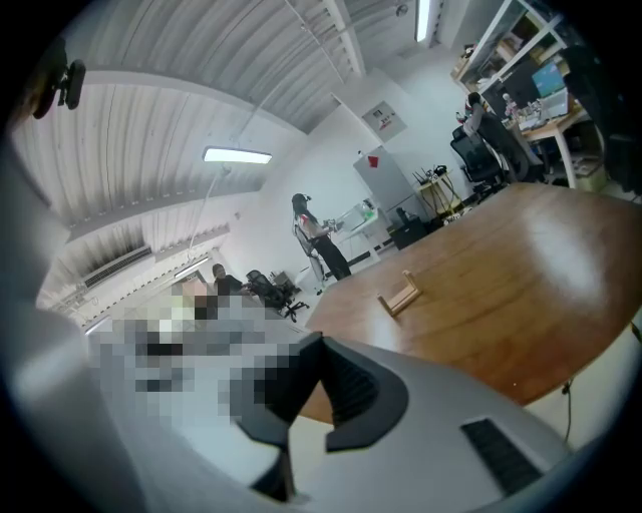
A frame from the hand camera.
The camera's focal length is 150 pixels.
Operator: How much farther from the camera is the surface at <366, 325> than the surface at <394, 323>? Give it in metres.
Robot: 0.06
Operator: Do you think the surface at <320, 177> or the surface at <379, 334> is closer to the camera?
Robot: surface at <379, 334>
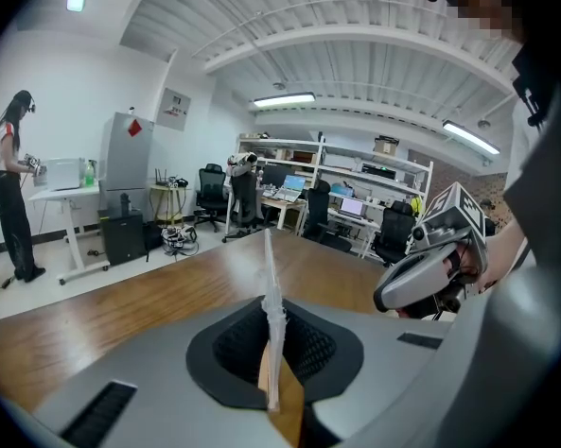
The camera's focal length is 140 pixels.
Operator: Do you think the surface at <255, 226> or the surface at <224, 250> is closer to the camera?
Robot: surface at <224, 250>
